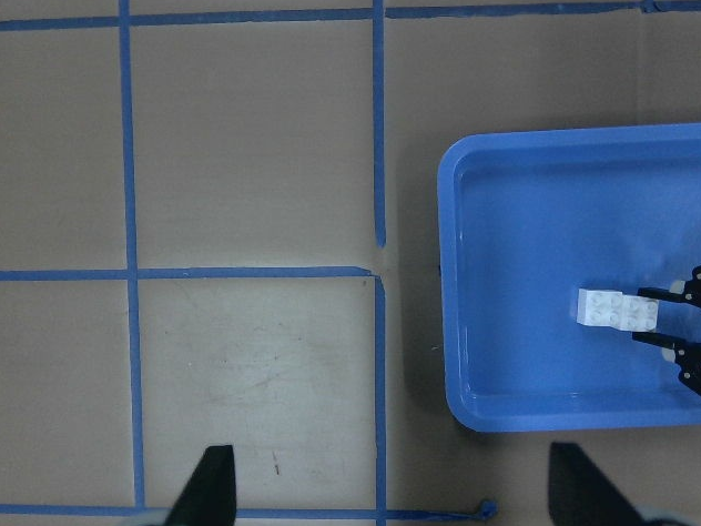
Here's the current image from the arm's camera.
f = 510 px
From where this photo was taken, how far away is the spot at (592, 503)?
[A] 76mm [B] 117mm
[B] 117mm
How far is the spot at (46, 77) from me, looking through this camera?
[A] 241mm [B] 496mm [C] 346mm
[B] 496mm
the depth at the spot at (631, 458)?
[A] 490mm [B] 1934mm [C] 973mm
[A] 490mm
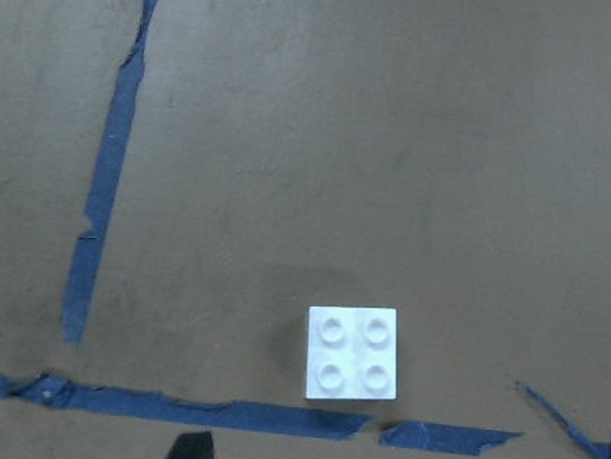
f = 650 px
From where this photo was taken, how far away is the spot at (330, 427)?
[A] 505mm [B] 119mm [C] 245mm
[C] 245mm
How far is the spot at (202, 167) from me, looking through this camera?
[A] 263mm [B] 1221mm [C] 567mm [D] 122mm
[A] 263mm
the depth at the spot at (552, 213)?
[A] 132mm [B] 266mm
[B] 266mm
